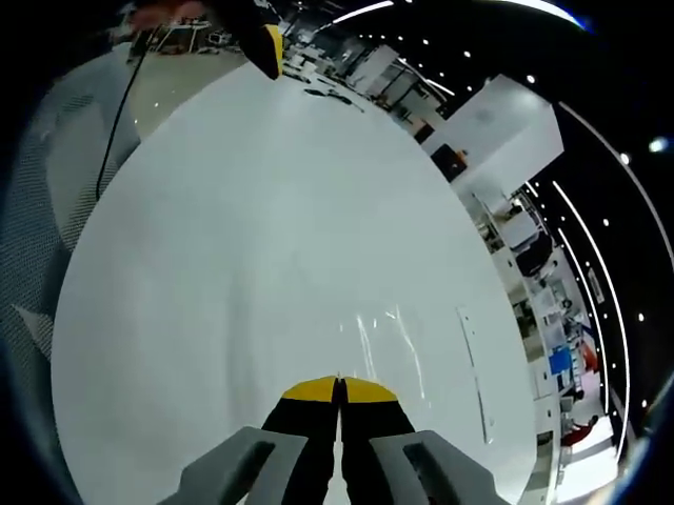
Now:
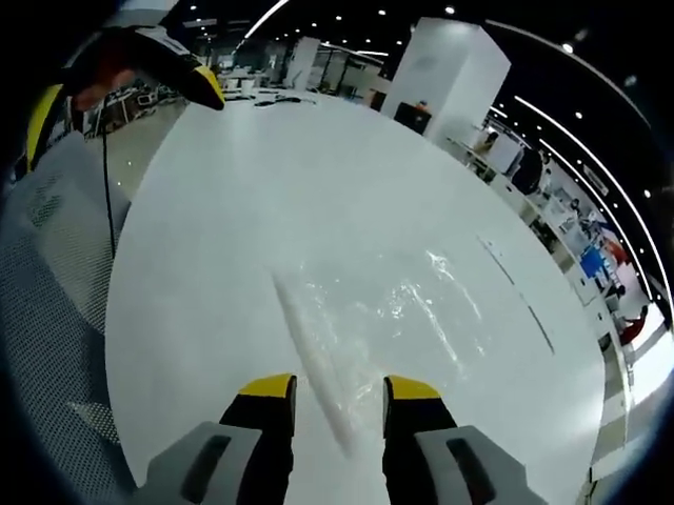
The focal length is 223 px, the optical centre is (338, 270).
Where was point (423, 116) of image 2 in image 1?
[460, 165]
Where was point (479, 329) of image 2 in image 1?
[417, 402]
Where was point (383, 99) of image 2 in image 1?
[430, 134]
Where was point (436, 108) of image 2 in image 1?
[474, 162]
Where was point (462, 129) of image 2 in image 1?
[490, 192]
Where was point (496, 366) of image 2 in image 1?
hidden
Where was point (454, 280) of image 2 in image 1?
[414, 346]
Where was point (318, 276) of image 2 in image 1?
[278, 297]
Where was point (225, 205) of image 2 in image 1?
[223, 185]
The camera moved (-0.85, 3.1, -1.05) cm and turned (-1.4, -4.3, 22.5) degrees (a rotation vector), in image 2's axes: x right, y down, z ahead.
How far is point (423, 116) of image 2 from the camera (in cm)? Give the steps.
In image 1: (460, 165)
Lens distortion: too large to triangulate
Estimated depth ≈ 213.3 cm
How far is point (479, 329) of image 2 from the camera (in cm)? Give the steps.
In image 1: (417, 402)
Lens distortion: too large to triangulate
Estimated depth ≈ 23.3 cm
